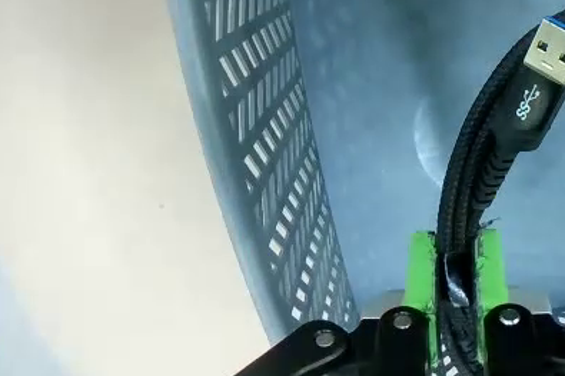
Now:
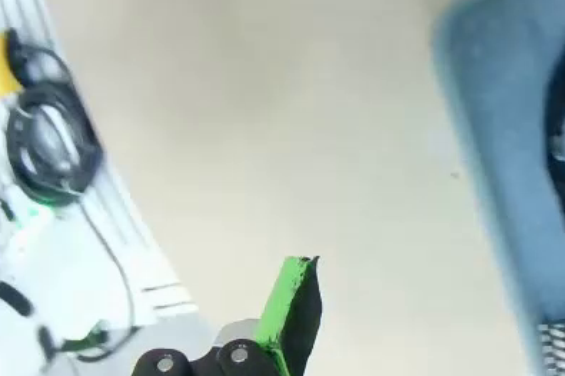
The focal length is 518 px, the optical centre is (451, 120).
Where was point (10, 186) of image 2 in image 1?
out of view
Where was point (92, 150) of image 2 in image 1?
out of view
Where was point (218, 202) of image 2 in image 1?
[14, 125]
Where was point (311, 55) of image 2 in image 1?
out of view
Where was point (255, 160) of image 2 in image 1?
[50, 80]
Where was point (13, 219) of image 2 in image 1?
out of view
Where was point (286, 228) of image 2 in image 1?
[78, 167]
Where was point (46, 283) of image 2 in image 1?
out of view
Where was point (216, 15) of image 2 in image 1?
out of view
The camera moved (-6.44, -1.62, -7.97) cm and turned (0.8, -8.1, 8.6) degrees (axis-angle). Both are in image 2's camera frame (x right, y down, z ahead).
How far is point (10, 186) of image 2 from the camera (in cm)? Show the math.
Match in image 1: out of view, so can't triangulate
Depth by eye ≈ 51.1 cm
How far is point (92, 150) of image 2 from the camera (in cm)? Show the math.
Match in image 1: out of view, so can't triangulate
Depth by eye ≈ 47.5 cm
